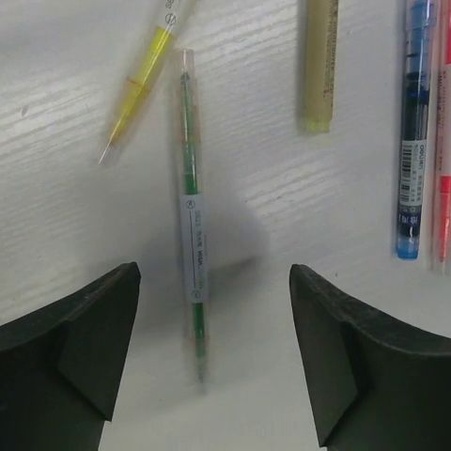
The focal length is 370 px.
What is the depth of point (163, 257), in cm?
15.9
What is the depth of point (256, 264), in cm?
16.8
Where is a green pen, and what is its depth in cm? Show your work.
Pixel: (193, 218)
Endpoints: (182, 50), (202, 382)
Size in pixels = √((202 - 182)² + (382 - 50)²) = 333 px
Actual size ≈ 15.0 cm
Depth = focal length · actual size / size in pixels = 370 · 15.0 / 333 = 16.7 cm
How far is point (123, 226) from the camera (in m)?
0.151
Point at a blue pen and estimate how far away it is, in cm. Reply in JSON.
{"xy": [420, 25], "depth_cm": 14.4}
